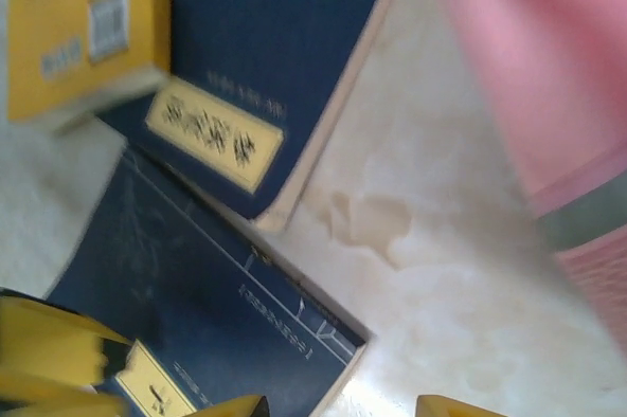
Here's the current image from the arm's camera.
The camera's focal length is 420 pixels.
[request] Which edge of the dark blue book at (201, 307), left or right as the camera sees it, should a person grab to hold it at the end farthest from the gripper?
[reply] Left.
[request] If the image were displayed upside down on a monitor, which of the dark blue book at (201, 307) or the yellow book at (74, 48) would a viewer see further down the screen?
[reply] The yellow book.
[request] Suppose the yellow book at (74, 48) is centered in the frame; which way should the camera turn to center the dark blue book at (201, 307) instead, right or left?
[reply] Right.
